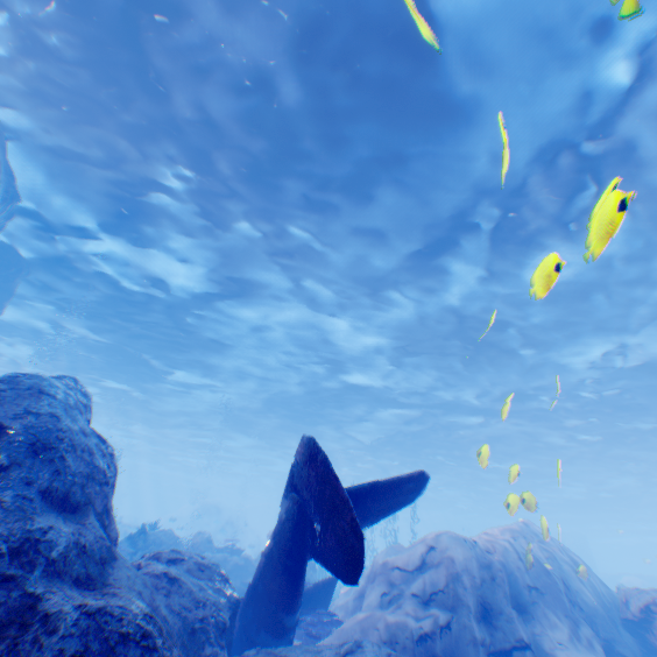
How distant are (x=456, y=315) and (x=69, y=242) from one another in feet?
54.3

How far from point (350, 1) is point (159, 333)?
17.9 m

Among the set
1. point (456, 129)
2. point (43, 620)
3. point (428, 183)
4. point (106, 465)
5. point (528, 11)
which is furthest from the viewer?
point (428, 183)

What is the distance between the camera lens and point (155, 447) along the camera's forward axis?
4616 centimetres

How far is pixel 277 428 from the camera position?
3277cm

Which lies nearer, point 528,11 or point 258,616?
point 258,616

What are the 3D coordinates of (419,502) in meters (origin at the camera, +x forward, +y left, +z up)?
(53.69, -13.27, -25.40)

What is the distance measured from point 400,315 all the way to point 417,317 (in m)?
0.78

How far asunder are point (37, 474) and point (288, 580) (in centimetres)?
409

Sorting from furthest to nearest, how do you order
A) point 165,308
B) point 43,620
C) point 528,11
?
1. point 165,308
2. point 528,11
3. point 43,620

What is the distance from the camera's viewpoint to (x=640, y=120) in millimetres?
9186

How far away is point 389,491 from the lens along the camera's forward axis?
648 centimetres

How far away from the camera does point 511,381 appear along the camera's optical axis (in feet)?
67.0

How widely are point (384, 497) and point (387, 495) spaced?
59mm

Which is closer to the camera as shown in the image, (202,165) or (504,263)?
(202,165)

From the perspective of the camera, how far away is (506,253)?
13.0 m

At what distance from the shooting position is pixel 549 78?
869 cm

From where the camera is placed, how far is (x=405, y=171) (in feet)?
36.0

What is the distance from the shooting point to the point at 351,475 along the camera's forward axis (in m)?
44.9

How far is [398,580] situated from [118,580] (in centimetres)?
760

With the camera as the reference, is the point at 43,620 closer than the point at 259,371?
Yes

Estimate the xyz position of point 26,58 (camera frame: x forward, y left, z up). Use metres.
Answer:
(9.62, 7.74, 6.89)

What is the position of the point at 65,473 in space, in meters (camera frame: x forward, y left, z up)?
(4.76, 3.46, -1.91)
